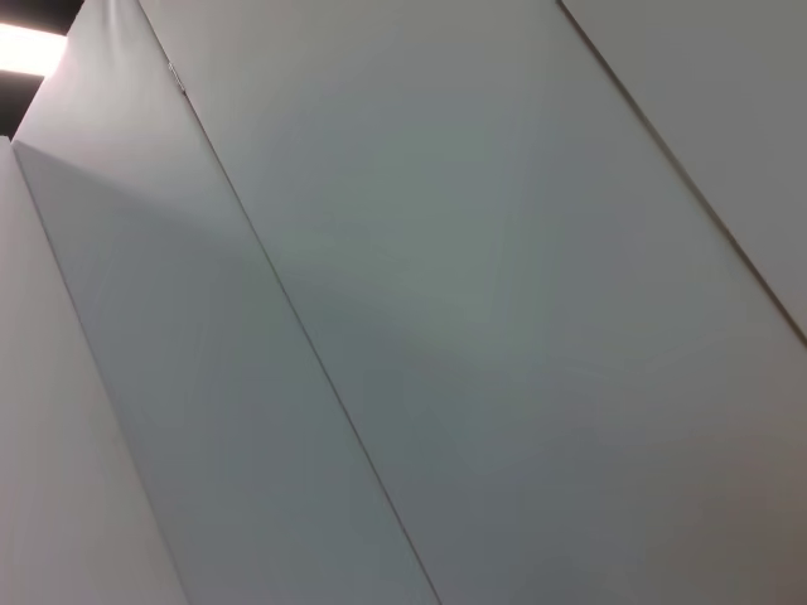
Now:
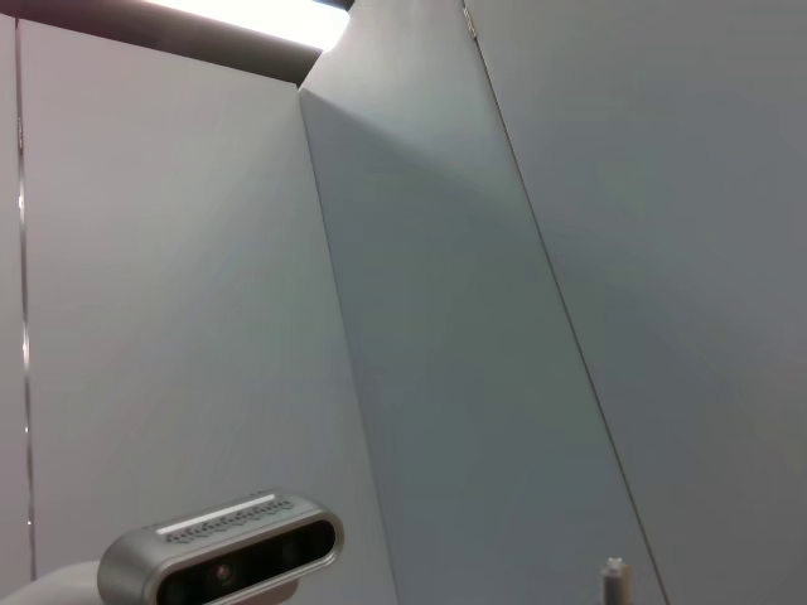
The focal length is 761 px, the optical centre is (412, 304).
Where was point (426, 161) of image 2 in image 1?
[158, 209]
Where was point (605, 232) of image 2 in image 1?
[329, 266]
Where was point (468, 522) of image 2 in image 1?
[251, 545]
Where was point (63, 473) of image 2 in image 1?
out of view
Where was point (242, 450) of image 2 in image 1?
[8, 528]
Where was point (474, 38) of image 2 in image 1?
[183, 92]
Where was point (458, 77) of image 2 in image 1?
[175, 127]
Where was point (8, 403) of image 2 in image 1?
out of view
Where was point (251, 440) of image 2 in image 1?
[16, 516]
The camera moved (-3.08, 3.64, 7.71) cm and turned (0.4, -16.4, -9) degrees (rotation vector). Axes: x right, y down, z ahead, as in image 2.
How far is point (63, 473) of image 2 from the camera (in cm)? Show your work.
In image 1: out of view, so can't triangulate
Depth ≈ 79.4 cm
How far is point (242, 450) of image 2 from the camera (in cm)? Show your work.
In image 1: (8, 528)
Lens distortion: small
With the camera's turn undone = (8, 528) rotated by (-0.4, 16.4, 9) degrees = (229, 467)
Disparity in y = 467 - 450 = 17 px
Pixels from centre = 467 - 304 = 163 px
Depth = (focal length · move down - pixels from centre · move ahead) / disparity = (761 · 3.64 - 163 · 7.71) / 17 = (2770.04 - 1256.73) / 17 = 1513.31 / 17 = 89.0 cm
